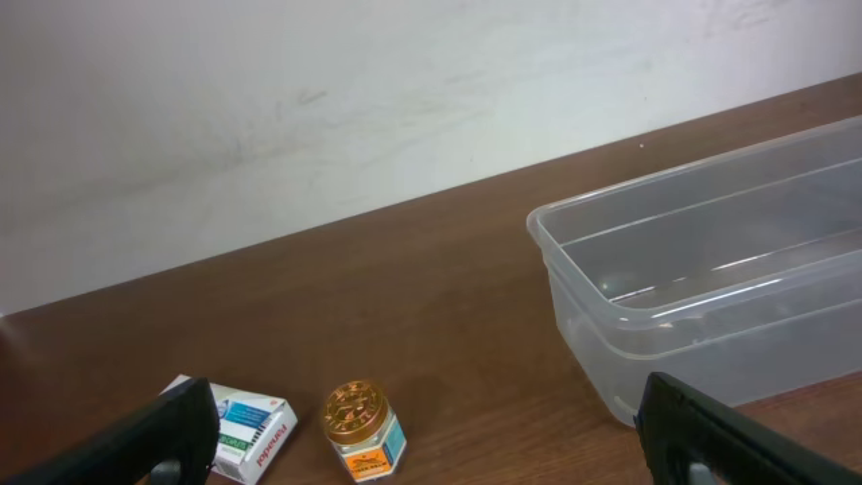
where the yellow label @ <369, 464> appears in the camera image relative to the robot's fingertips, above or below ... below
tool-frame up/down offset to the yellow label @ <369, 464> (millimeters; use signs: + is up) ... -163
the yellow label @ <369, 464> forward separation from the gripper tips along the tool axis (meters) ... 0.106
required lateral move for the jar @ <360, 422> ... left
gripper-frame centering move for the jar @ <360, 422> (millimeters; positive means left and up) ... (41, -132)
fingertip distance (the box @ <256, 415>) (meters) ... 0.255
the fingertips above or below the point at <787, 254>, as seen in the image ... below
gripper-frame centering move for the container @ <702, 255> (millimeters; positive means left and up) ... (-216, -89)
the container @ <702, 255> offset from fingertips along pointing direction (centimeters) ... 23.8
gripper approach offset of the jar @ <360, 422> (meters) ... 0.110
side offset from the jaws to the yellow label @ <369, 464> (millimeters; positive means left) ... 38
